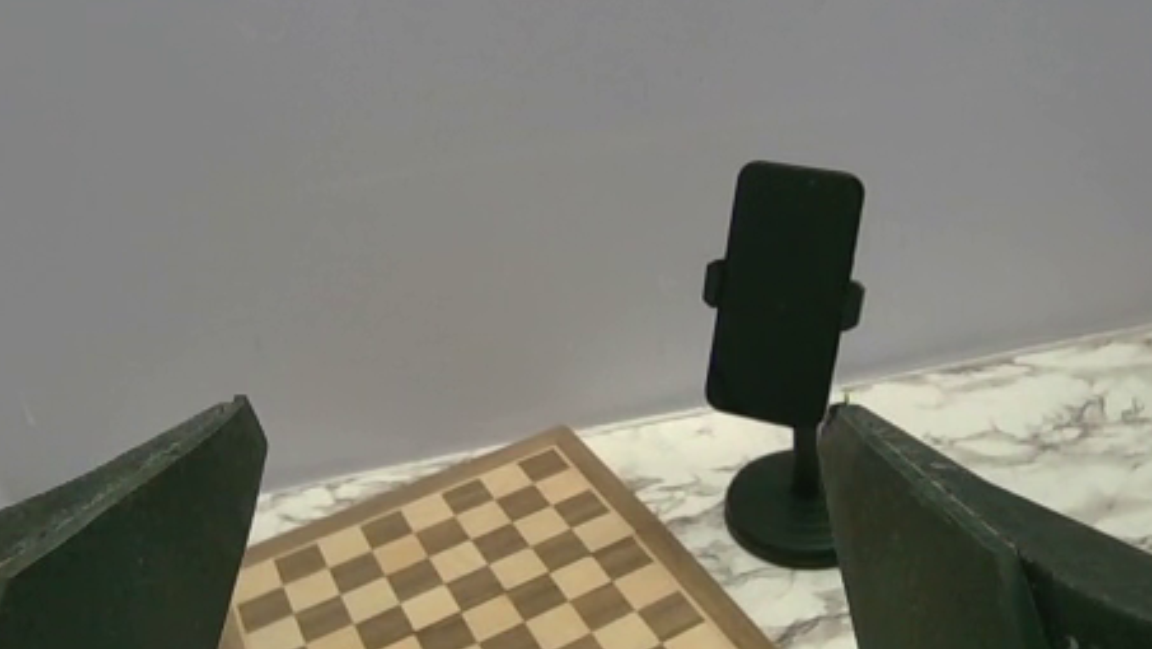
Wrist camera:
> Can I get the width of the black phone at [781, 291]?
8.3 cm.
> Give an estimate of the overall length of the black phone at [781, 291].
14.5 cm.
